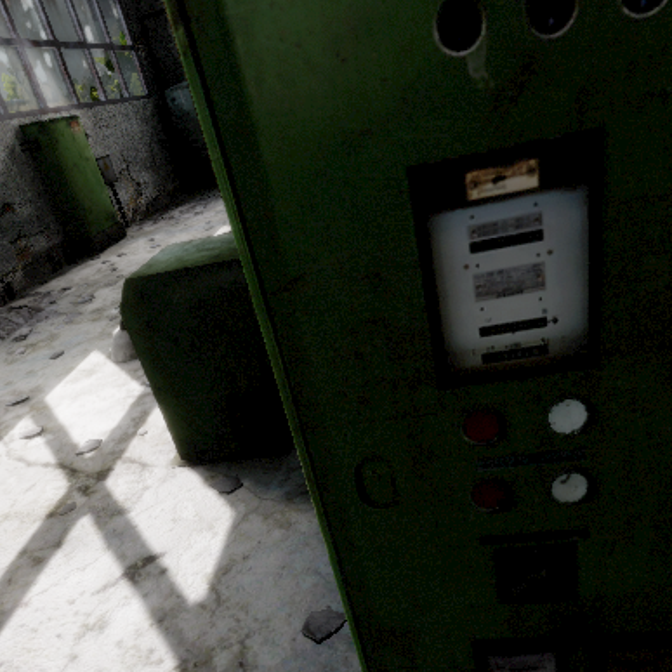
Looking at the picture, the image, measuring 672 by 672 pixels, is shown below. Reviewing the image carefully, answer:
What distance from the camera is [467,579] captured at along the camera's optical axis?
1.13m

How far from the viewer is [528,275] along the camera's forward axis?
85 centimetres

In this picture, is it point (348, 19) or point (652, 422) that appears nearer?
point (348, 19)

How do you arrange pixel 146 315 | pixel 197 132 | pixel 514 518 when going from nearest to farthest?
pixel 514 518 < pixel 146 315 < pixel 197 132

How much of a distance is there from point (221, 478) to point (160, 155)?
1429cm

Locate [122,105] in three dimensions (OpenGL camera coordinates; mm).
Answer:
(-5297, 5665, -14130)

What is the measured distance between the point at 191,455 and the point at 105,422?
123 centimetres

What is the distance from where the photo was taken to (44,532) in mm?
3374

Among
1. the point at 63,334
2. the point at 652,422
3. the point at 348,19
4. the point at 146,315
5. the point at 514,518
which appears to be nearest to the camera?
the point at 348,19

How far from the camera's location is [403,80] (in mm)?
756

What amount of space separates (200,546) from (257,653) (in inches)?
32.3

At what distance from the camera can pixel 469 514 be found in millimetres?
1059

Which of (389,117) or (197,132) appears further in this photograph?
(197,132)

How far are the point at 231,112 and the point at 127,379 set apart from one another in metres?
4.88

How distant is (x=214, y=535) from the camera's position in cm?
303

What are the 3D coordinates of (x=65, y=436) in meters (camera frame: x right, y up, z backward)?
(-2.21, -0.83, -4.46)

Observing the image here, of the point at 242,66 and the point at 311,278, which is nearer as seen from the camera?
the point at 242,66

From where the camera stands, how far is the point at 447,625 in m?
1.20

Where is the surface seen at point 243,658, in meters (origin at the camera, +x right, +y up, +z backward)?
(-0.40, -1.39, -2.29)

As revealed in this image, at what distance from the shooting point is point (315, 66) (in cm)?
76

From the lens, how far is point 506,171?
79 cm

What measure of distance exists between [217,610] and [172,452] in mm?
1556

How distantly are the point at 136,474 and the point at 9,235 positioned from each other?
7.49 m
